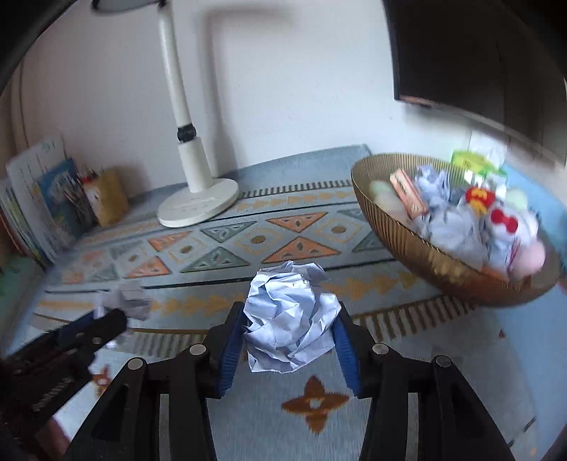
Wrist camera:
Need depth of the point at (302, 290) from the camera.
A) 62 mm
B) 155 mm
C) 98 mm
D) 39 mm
C
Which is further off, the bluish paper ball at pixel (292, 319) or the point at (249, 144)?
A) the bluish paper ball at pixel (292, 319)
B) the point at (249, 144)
B
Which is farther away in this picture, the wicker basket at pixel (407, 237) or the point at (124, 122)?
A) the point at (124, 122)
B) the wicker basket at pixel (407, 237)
A
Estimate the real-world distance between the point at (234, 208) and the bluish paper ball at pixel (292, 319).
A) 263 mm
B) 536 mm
A
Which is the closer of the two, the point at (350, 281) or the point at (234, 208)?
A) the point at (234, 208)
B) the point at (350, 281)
B
